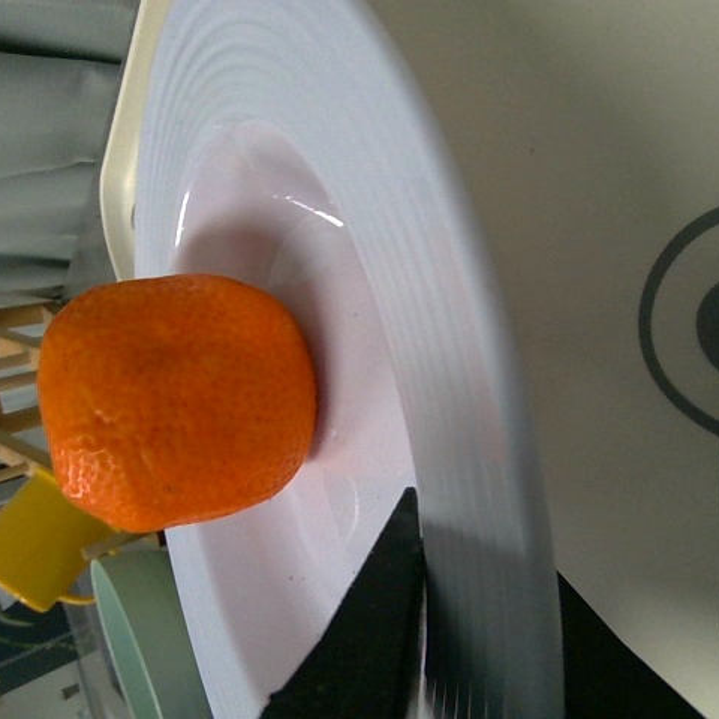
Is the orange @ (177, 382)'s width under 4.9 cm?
No
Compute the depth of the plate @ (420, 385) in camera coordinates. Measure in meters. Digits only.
0.074
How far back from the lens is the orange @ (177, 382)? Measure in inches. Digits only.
5.4
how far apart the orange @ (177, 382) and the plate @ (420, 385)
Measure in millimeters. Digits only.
82
